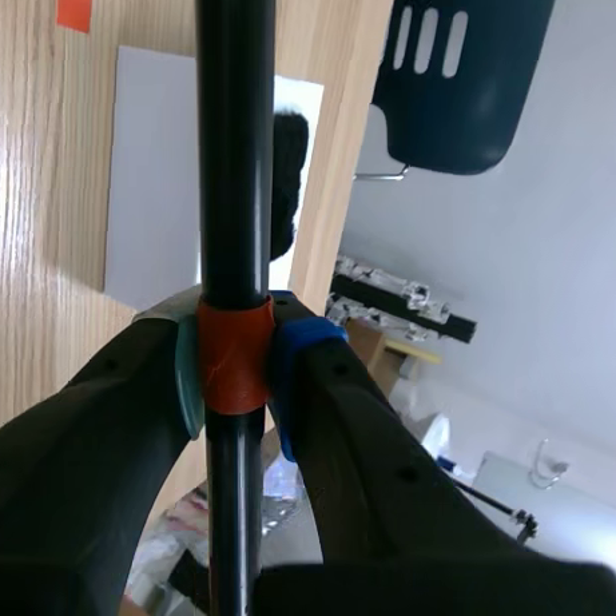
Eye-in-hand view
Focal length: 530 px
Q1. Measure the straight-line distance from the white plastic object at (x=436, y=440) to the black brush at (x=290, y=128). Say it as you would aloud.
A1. two hundred fourteen centimetres

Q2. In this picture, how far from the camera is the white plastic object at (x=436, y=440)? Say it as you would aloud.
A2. two hundred twenty-three centimetres

